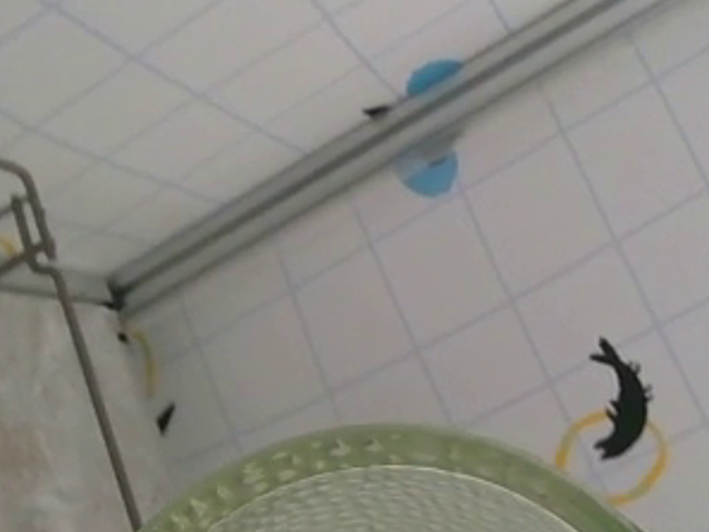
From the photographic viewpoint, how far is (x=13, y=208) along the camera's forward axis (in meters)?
0.422

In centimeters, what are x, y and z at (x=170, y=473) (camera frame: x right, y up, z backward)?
(-13.9, -15.8, -71.0)

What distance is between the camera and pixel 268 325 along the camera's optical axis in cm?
77.1

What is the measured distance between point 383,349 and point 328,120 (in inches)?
7.09

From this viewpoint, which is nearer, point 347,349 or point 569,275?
point 569,275

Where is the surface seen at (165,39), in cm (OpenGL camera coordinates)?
(-10.6, 12.8, -53.8)

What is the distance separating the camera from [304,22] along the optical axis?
0.577 meters

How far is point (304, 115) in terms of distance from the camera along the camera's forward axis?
26.78 inches

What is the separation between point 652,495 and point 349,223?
0.309 metres

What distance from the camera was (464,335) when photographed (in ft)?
2.317

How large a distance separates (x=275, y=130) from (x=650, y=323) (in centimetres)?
30.2

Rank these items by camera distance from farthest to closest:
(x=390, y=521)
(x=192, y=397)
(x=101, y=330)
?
(x=192, y=397) > (x=101, y=330) > (x=390, y=521)

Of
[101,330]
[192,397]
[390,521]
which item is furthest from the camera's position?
[192,397]

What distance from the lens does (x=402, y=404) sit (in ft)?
2.355

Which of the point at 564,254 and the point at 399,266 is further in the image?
the point at 399,266

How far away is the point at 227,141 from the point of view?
672 millimetres

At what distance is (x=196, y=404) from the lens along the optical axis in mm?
787

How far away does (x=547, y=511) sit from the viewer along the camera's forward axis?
85 mm

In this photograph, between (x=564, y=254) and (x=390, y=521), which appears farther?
(x=564, y=254)

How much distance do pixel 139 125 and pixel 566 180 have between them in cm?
30.8

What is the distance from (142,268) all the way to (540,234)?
331mm

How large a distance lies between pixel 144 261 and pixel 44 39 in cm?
31.6

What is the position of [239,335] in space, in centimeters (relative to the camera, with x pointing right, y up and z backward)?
(-9.4, -5.8, -77.9)
